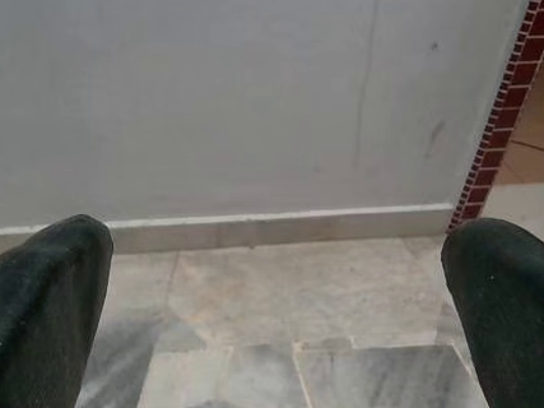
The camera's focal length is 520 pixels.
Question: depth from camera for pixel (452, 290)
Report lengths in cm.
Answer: That's 10.4 cm.

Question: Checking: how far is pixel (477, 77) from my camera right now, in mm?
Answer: 1069 mm or so.

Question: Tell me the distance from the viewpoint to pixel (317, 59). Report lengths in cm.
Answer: Somewhere near 98.4 cm.

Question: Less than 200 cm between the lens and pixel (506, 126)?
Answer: yes

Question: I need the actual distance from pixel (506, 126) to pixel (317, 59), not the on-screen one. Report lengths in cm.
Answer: About 43.9 cm, straight-line.

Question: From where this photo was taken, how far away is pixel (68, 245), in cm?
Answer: I'd estimate 7.9 cm.

